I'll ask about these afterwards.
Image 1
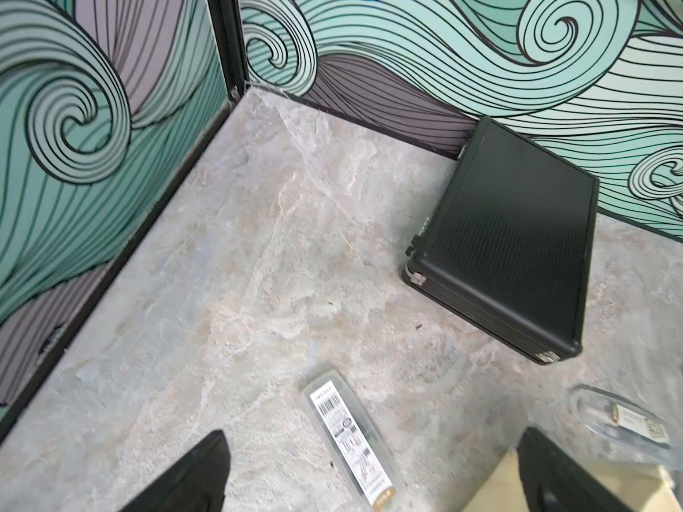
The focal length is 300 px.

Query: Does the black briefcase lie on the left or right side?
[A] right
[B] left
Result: [A] right
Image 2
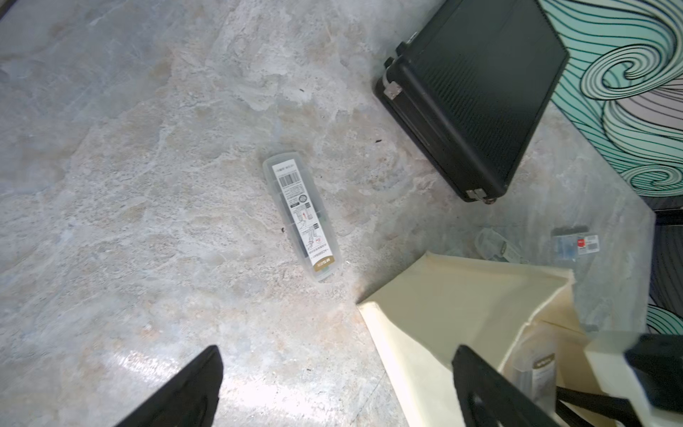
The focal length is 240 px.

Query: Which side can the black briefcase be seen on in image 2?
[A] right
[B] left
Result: [A] right
